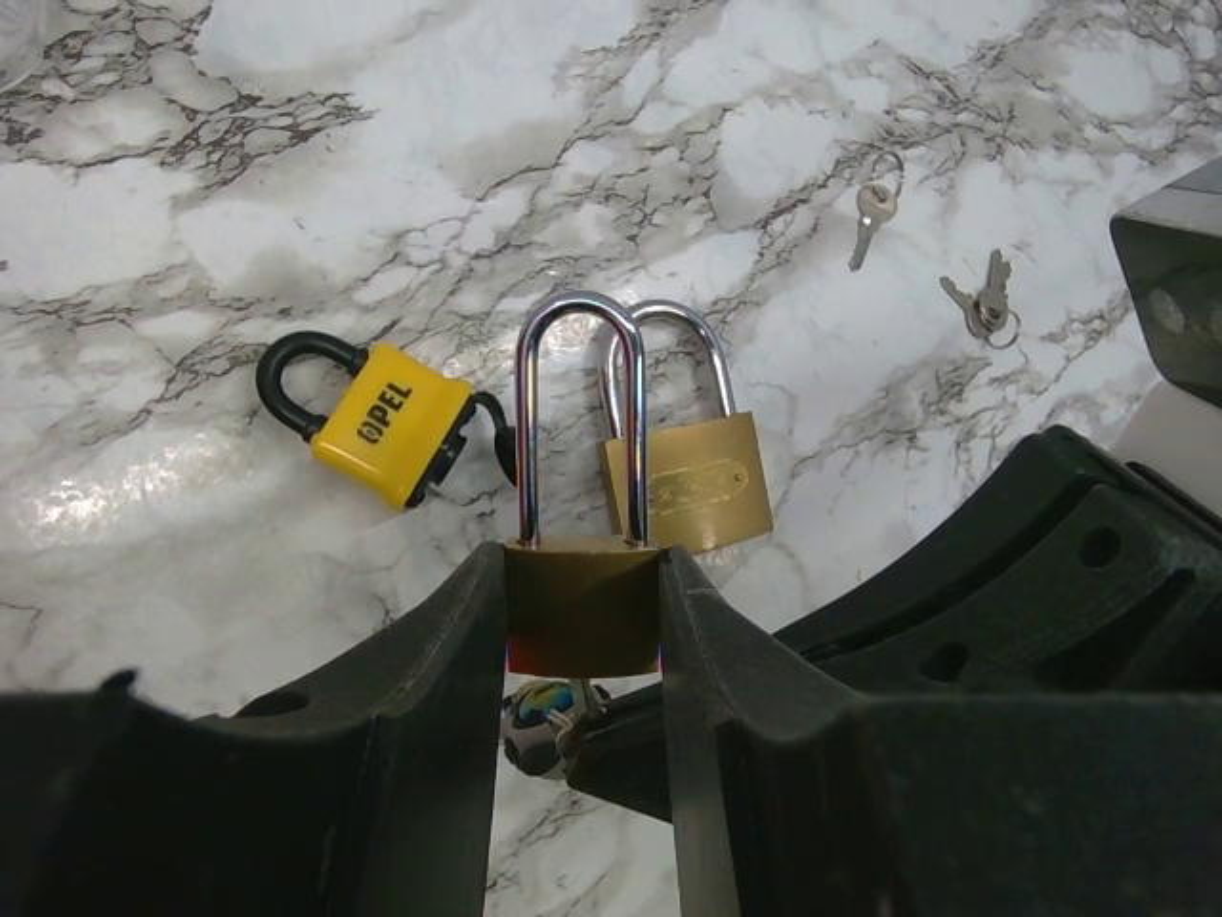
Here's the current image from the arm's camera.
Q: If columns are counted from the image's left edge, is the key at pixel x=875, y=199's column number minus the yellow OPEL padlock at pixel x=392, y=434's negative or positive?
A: positive
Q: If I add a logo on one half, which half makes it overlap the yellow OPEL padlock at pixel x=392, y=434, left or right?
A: left
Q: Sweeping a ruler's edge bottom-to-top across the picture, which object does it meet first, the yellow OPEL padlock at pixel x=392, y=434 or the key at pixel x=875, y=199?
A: the yellow OPEL padlock
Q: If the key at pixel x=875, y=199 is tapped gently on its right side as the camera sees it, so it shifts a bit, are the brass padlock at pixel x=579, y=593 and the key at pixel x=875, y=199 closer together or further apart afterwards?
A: closer together
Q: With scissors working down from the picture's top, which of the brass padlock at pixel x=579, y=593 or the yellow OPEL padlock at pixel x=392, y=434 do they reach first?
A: the yellow OPEL padlock
